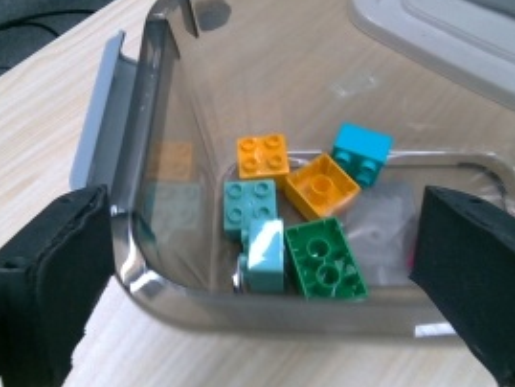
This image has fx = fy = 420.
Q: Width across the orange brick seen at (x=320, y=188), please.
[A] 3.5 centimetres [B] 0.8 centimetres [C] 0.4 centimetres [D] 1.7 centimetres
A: [A]
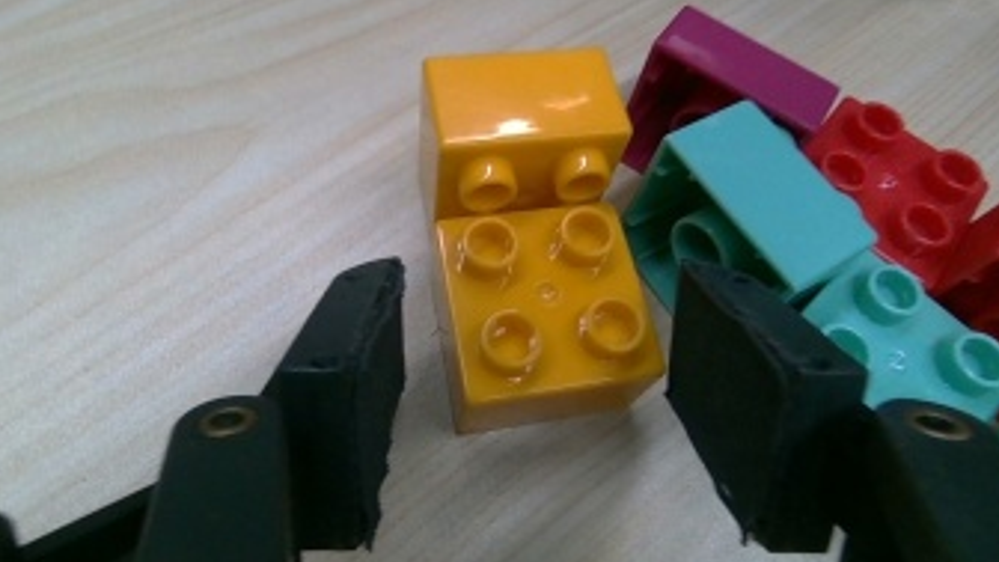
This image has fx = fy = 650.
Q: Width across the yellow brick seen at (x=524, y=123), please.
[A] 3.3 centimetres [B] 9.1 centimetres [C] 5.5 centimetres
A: [A]
